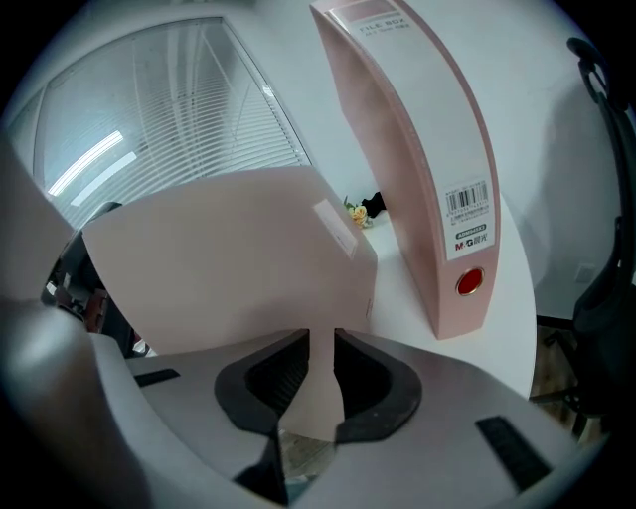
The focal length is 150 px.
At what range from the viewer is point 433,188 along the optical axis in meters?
0.072

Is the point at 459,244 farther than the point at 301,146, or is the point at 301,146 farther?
the point at 301,146

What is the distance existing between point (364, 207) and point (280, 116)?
0.554 meters

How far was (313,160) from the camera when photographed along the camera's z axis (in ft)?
1.965

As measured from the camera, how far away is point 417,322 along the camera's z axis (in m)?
0.163

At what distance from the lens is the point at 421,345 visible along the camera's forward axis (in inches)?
5.38

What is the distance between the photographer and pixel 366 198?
0.782 metres

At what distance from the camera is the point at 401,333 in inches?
6.38

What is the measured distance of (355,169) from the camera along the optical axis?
72.4 centimetres

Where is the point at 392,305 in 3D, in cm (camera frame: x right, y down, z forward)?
(10.8, 7.7, 20.7)

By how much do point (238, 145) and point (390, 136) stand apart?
0.603 meters

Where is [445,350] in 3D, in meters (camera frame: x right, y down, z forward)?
(0.136, 0.104, 0.117)

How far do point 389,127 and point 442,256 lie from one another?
10.8 centimetres

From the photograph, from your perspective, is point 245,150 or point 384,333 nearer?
point 384,333

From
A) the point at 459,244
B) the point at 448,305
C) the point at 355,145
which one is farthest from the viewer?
the point at 355,145

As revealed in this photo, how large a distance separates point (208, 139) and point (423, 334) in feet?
2.526

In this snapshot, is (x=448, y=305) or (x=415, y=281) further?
(x=415, y=281)

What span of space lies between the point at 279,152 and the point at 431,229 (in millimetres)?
678

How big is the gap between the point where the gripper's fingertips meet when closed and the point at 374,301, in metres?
0.157

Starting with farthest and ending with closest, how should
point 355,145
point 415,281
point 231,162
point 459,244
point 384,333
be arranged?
1. point 355,145
2. point 231,162
3. point 415,281
4. point 384,333
5. point 459,244

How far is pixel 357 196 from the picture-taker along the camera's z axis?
2.453 ft

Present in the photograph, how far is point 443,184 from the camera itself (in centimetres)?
6.9

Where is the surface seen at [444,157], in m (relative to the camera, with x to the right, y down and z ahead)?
(0.071, -0.055, 0.062)

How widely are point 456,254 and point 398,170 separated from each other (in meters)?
0.081

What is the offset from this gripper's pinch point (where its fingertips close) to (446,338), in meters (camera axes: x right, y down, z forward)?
(0.149, 0.041, 0.019)

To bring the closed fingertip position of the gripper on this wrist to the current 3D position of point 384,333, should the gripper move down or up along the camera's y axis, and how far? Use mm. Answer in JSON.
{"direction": "down", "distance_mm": 49}

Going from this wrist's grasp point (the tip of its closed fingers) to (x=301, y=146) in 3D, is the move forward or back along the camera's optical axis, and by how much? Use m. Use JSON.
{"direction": "forward", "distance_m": 0.462}
